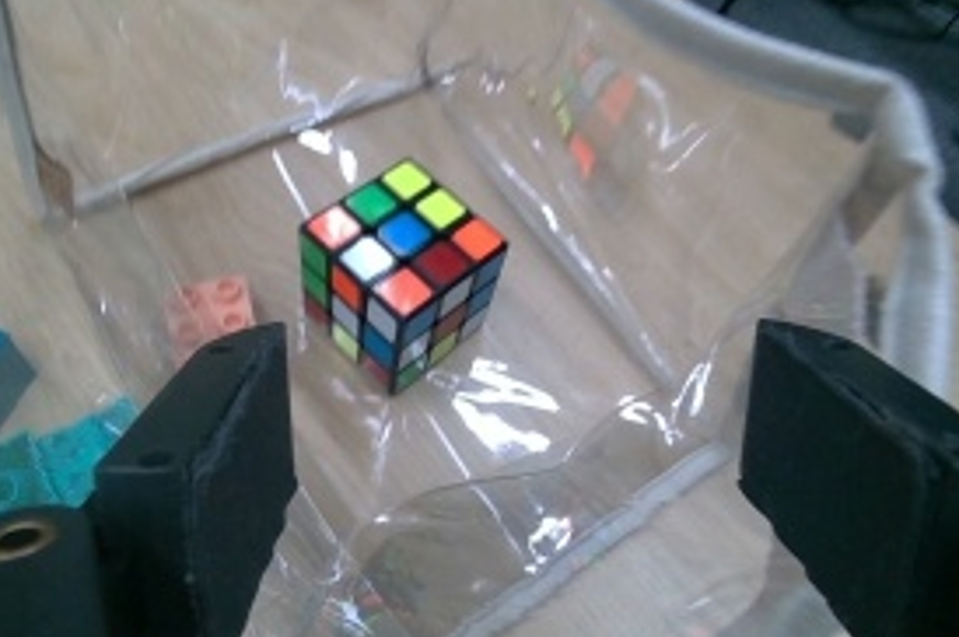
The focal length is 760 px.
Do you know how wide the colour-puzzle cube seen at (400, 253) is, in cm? roughly 7.4cm
